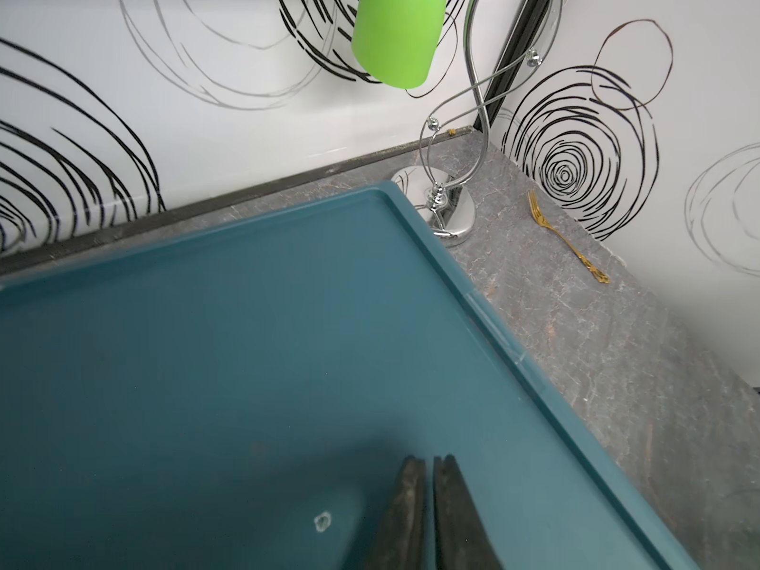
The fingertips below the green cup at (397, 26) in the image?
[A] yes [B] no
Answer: [A] yes
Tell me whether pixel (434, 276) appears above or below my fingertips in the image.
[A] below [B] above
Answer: [B] above
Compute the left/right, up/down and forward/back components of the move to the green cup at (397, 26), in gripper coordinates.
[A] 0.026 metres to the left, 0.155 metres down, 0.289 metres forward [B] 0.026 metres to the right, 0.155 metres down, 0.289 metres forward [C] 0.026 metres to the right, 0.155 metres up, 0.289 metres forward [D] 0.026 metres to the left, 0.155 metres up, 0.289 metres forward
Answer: [D] 0.026 metres to the left, 0.155 metres up, 0.289 metres forward
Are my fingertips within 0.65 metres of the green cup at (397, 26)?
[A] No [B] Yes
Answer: [B] Yes
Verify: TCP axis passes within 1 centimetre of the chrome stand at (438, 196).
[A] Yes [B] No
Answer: [B] No
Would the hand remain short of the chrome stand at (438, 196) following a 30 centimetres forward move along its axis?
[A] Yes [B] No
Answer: [A] Yes
